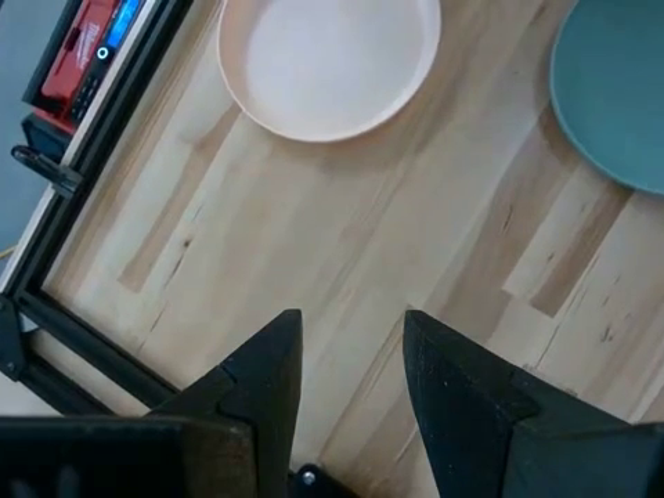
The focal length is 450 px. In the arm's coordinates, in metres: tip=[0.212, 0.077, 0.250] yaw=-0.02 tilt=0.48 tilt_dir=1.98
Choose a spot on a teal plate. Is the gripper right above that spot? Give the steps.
Teal plate: at (655, 57)
Going straight down, the gripper lands at: (400, 302)
Gap right in the picture: about 0.193 m
Gap up in the picture: about 0.184 m
Picture right, in the arm's axes = (cos(yaw), sin(yaw)) = (cos(-0.02), sin(-0.02)) = (1.000, -0.020)
Picture up, in the arm's axes = (-sin(yaw), cos(yaw)) = (0.020, 1.000)
Move = gap right * picture right + gap up * picture up = 0.193 * (1.000, -0.020) + 0.184 * (0.020, 1.000) = (0.197, 0.180) m
Target = tip + move = (0.212, 0.077) + (0.197, 0.180) = (0.409, 0.257) m
Distance to move = sqrt(0.197^2 + 0.180^2) = 0.267 m
Lined up (within 0.02 m)? 0.267 >= 0.02, so no
